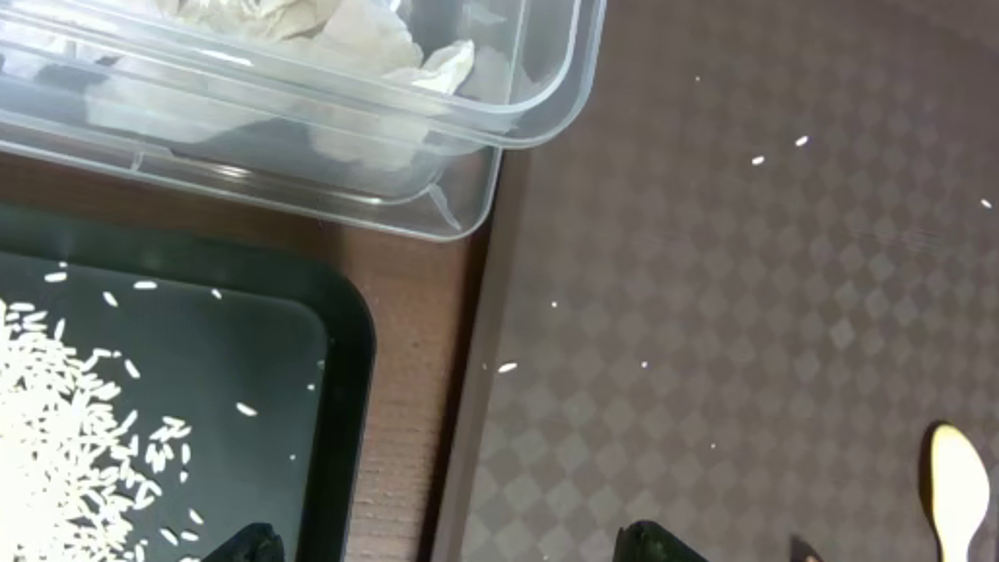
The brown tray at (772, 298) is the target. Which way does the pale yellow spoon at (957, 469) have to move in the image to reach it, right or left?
left
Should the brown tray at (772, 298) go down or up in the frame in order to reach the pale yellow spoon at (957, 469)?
down
